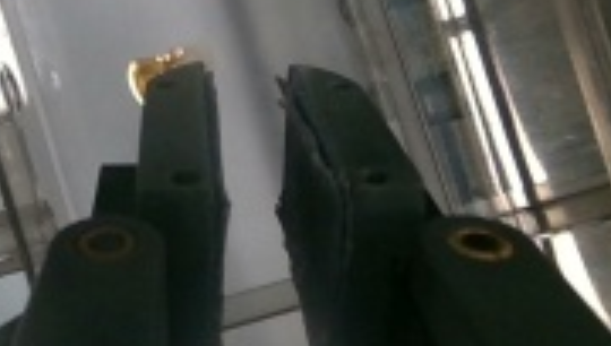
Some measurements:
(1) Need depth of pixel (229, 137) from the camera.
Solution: 204 millimeters.
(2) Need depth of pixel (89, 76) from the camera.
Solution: 198 millimeters.
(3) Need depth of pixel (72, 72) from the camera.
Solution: 197 millimeters.
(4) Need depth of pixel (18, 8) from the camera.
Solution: 194 millimeters.
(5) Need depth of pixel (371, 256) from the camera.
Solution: 75 millimeters.
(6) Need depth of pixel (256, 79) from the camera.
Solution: 203 millimeters.
